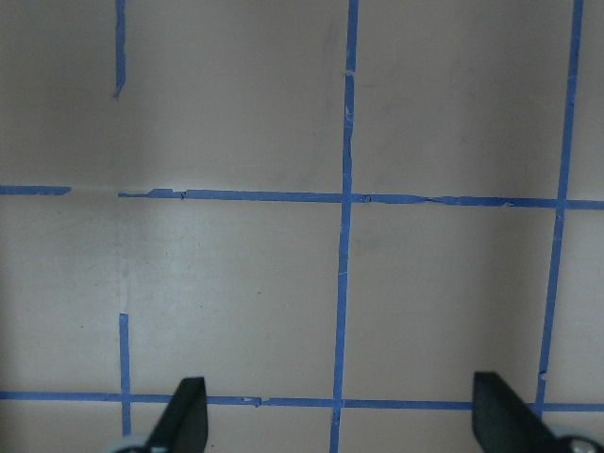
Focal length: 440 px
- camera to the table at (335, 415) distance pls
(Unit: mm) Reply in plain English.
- From the viewpoint of this photo, the table at (335, 415) is 518 mm away.
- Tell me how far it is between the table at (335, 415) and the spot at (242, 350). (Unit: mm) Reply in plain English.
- A string stretched from the table at (335, 415) to the spot at (242, 350) would measure 135 mm.
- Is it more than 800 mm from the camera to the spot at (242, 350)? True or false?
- False.
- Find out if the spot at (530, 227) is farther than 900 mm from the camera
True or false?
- False.
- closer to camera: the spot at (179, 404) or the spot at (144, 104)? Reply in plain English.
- Of the spot at (179, 404) and the spot at (144, 104), the lower depth value goes to the spot at (179, 404).
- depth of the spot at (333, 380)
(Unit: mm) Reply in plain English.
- The range from the camera to the spot at (333, 380) is 513 mm.
